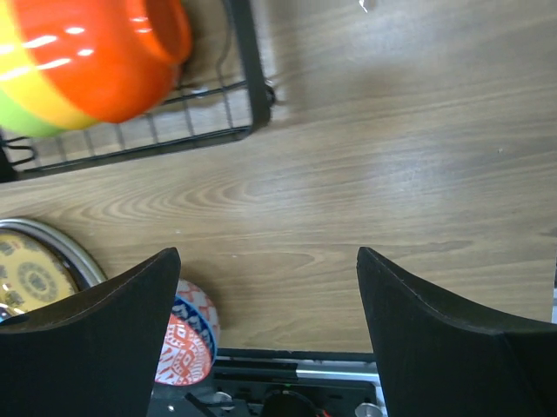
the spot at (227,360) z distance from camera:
416 millimetres
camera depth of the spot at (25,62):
193 millimetres
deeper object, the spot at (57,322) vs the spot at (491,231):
the spot at (491,231)
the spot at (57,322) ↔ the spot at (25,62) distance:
189 millimetres
